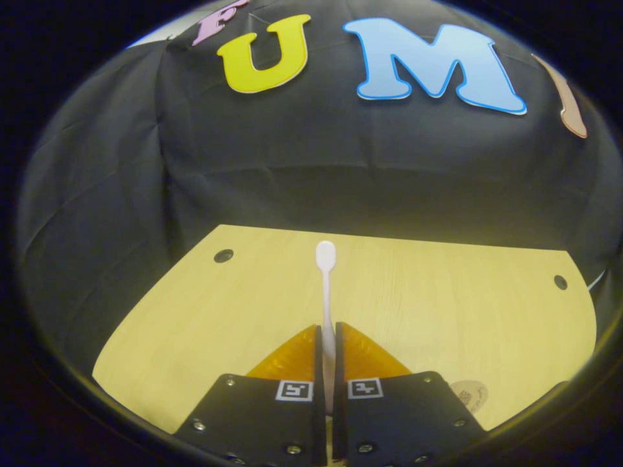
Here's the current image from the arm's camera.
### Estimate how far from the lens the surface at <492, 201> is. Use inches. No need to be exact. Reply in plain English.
The distance between the lens and the surface at <492, 201> is 15 inches.

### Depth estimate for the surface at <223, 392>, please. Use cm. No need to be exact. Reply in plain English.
The camera is separated from the surface at <223, 392> by 6 centimetres.

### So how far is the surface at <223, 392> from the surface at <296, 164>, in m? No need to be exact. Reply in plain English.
Measured in 3D, the distance from the surface at <223, 392> to the surface at <296, 164> is 0.58 metres.

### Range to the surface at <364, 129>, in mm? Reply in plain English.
The surface at <364, 129> appears at a camera distance of 431 millimetres.

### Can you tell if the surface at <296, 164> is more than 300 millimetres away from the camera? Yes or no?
Yes.

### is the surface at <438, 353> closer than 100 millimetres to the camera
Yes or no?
No.

